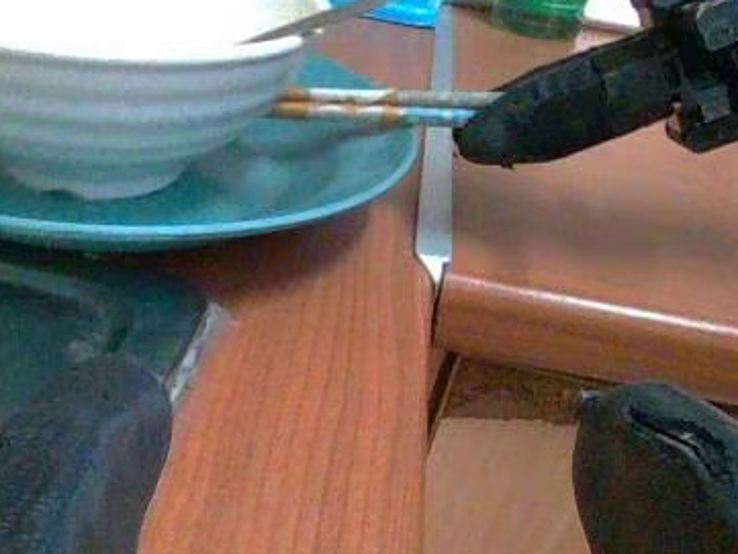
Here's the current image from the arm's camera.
Pixel 387,475 is at a depth of 20.9 cm.
Of pixel 640,215 and pixel 58,193, the one nearer the lens is pixel 58,193.
Pixel 371,432 sits 22.2 cm from the camera.
The actual distance between pixel 640,215 and pixel 624,405 is close to 31.9 cm.
From where the picture was taken, pixel 1,526 is about 6.3 cm away.
The camera's distance to pixel 66,403 comes out to 8.2 cm.
